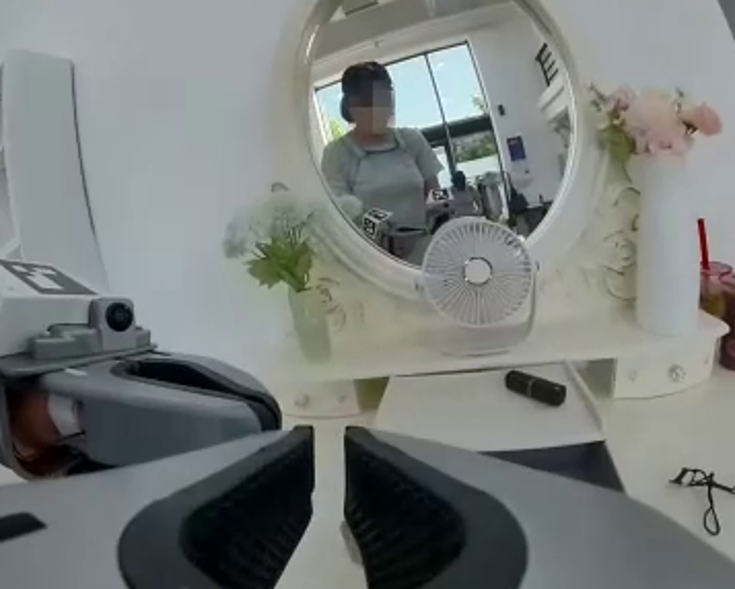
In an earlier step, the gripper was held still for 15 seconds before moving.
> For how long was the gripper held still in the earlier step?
The gripper was held still for 15 seconds.
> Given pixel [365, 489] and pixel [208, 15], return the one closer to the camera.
pixel [365, 489]
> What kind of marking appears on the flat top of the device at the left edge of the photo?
It bears a black-and-white geometric marker.
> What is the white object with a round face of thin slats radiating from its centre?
A small portable fan
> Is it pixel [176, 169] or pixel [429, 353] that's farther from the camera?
pixel [176, 169]
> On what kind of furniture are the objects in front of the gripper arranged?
They are arranged on a white vanity table.
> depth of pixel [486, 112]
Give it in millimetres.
466
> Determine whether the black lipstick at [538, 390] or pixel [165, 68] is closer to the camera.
black lipstick at [538, 390]
